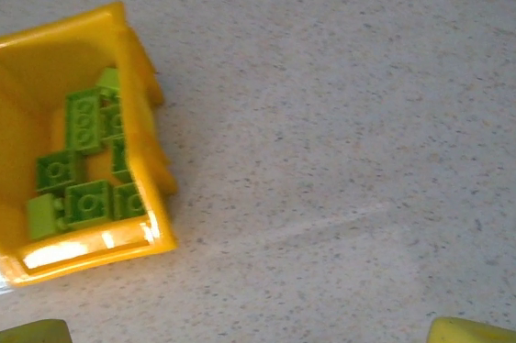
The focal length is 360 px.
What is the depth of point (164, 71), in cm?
33.3
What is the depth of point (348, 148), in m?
0.274
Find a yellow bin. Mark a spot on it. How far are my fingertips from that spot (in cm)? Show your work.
Where the fingertips would meet: pixel (248, 338), depth ≈ 9.3 cm
Yellow bin: pixel (4, 138), depth ≈ 27.0 cm
Ahead = object depth - fingertip depth = 27.0 - 9.3 = 17.7 cm
Right of the fingertips ≈ -18.2 cm
Down from the fingertips ≈ -8.6 cm
Distance = √(ahead² + right² + down²) = √(17.7² + (-18.2)² + (-8.6)²) = 26.8 cm
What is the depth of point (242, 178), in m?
0.280
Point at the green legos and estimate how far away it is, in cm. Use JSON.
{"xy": [88, 205], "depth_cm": 26.8}
